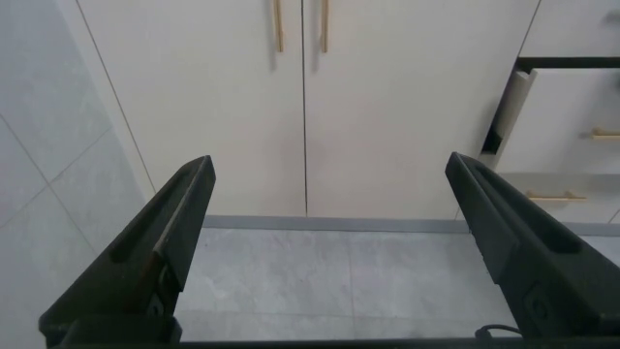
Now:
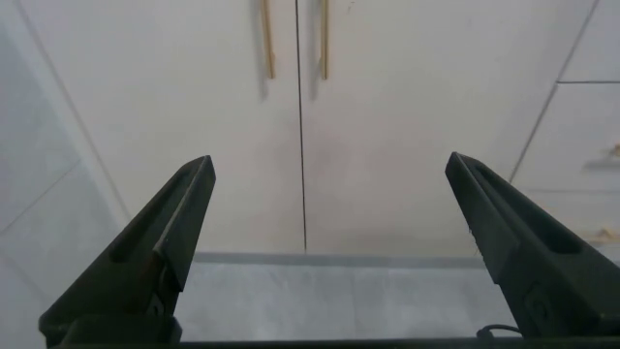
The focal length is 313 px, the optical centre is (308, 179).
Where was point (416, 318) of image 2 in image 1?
[404, 273]
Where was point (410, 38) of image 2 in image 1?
[394, 18]
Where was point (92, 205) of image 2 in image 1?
[120, 167]
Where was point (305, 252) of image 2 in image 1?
[306, 215]
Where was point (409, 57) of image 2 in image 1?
[394, 34]
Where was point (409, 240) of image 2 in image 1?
[398, 203]
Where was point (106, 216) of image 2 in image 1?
[130, 179]
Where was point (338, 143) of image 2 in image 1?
[335, 111]
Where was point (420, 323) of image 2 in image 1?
[408, 277]
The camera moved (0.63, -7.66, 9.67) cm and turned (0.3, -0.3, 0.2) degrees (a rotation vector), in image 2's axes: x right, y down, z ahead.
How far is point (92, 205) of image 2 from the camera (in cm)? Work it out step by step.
Match in image 1: (120, 167)
Lens distortion: small
With the camera's turn undone = (120, 167) rotated by (-0.3, 0.3, -0.2) degrees = (122, 169)
Disparity in y = 169 - 205 = -36 px
Pixels from centre = 169 - 179 = -10 px
Depth = (focal length × move down - pixels from centre × move ahead) / disparity = (313 × (-7.66) - (-10) × 9.67) / (-36) = (-2397.58 - (-96.7)) / (-36) = -2300.88 / (-36) = 63.9 cm
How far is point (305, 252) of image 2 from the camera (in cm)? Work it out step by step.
Match in image 1: (306, 215)
Lens distortion: small
With the camera's turn undone = (306, 215) rotated by (-0.3, 0.3, -0.2) degrees = (308, 217)
Disparity in y = 217 - 252 = -35 px
Pixels from centre = 217 - 179 = 38 px
Depth = (focal length × move down - pixels from centre × move ahead) / disparity = (313 × (-7.66) - 38 × 9.67) / (-35) = (-2397.58 - 367.46) / (-35) = -2765.04 / (-35) = 79.0 cm
